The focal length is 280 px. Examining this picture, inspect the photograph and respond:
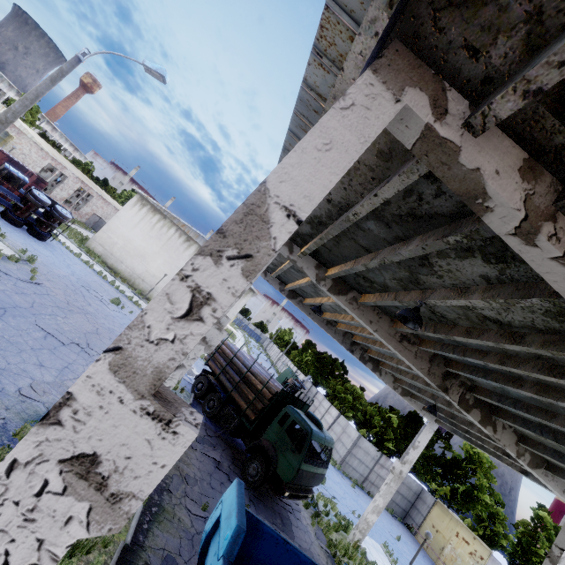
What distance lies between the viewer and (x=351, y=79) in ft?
7.98

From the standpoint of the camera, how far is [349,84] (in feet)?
8.18

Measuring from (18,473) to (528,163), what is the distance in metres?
4.07

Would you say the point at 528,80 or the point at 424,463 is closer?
the point at 528,80

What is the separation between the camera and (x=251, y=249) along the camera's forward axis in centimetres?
187

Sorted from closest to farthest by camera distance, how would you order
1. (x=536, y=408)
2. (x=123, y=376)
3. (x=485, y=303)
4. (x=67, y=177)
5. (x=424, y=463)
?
(x=123, y=376), (x=485, y=303), (x=536, y=408), (x=424, y=463), (x=67, y=177)

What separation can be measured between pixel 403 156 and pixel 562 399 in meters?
6.03

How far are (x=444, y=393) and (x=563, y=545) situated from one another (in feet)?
20.7

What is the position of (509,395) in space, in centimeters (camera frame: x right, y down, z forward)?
(608, 303, 755)

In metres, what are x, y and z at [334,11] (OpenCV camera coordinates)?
(0.43, -2.27, 2.37)

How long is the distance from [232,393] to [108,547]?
8.96 m

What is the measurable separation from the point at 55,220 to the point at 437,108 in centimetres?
2595

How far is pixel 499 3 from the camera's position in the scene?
1735 millimetres

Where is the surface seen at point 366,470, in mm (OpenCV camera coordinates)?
(8170, 18179, 27375)

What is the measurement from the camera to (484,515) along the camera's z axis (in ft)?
98.4

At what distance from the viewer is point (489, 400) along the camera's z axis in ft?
26.2

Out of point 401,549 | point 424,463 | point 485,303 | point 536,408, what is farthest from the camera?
point 424,463

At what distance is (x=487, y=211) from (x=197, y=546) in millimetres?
10242

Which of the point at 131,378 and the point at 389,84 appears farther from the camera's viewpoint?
the point at 389,84

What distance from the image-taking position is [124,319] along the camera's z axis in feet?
63.1

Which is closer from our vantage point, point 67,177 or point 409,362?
point 409,362

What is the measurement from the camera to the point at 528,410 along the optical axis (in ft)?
22.9

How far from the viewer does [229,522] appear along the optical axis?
422cm
